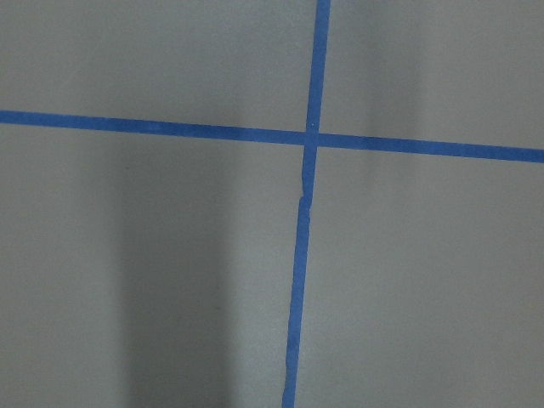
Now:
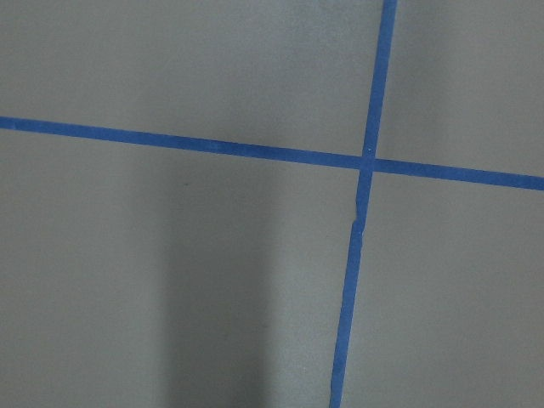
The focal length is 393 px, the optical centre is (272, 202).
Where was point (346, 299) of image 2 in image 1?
[297, 276]
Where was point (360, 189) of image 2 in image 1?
[306, 164]
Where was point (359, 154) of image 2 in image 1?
[303, 129]
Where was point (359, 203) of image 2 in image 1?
[305, 179]
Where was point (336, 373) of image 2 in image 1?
[291, 349]
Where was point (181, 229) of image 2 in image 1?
[126, 214]
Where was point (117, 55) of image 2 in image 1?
[46, 35]
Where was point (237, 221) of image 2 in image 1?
[183, 203]
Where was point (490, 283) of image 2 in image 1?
[436, 251]
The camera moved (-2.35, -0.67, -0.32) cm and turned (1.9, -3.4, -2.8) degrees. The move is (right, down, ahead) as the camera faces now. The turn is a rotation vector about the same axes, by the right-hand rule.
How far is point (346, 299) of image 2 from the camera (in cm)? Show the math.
Match in image 1: (297, 276)
Lens distortion: small
Corrected for the turn = (297, 276) rotated by (-1.9, 3.4, 2.8) degrees = (317, 292)
Shift in x = 317 − 346 = -29 px
Pixels from centre = 317 − 272 = 45 px
Depth = (focal length × move right − pixels from centre × move ahead) / shift = (393 × (-2.35) − 45 × (-0.32)) / (-29) = (-923.55 − (-14.4)) / (-29) = -909.15 / (-29) = 31.3 cm
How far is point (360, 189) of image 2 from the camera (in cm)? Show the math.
Match in image 1: (306, 164)
Lens distortion: small
Corrected for the turn = (306, 164) rotated by (-1.9, 3.4, 2.8) degrees = (331, 179)
Shift in x = 331 − 360 = -29 px
Pixels from centre = 331 − 272 = 59 px
Depth = (focal length × move right − pixels from centre × move ahead) / shift = (393 × (-2.35) − 59 × (-0.32)) / (-29) = (-923.55 − (-18.88)) / (-29) = -904.67 / (-29) = 31.2 cm
